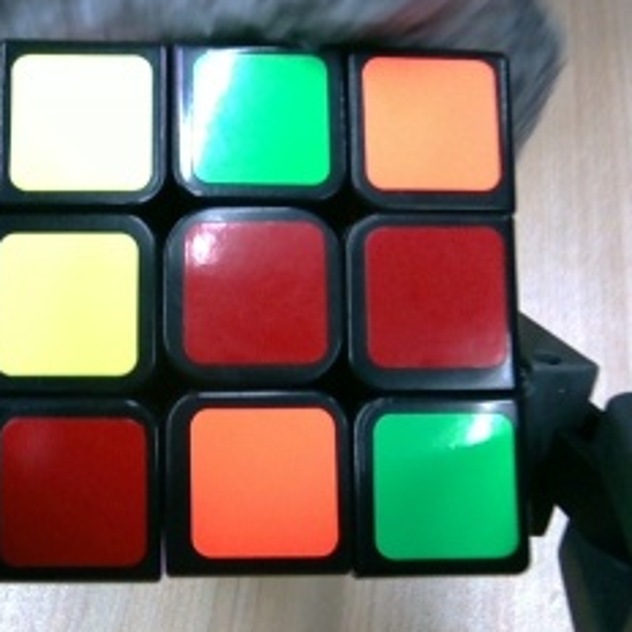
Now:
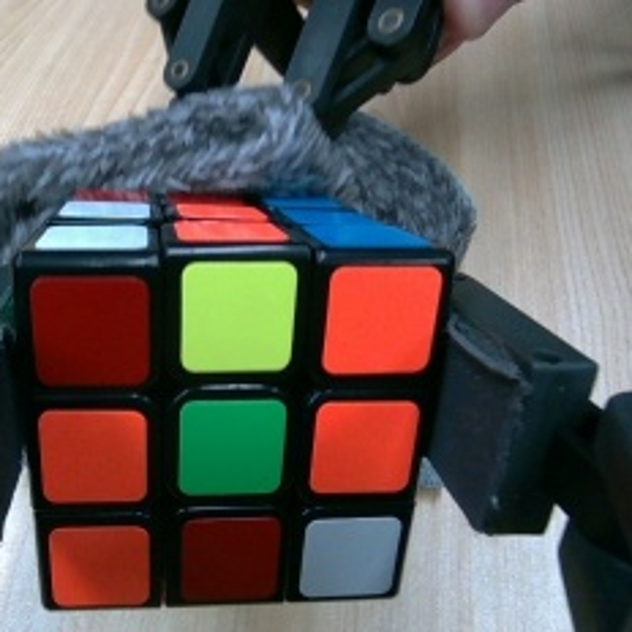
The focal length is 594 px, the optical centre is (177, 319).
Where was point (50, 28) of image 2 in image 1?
out of view
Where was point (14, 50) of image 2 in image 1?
out of view
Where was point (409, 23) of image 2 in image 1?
out of view
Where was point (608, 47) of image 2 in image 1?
out of view
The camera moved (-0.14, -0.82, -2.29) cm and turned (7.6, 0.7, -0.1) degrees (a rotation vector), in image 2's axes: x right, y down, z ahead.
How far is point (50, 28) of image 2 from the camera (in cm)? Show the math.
Match in image 1: out of view, so can't triangulate
Depth by eye ≈ 37.2 cm
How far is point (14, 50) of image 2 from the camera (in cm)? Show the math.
Match in image 1: out of view, so can't triangulate
Depth by eye ≈ 36.5 cm
